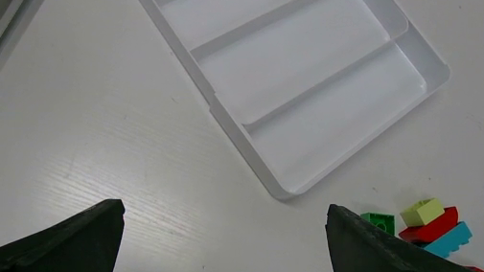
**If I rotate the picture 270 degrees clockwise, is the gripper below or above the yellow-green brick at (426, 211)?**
below

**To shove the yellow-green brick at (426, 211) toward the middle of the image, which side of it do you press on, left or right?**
right

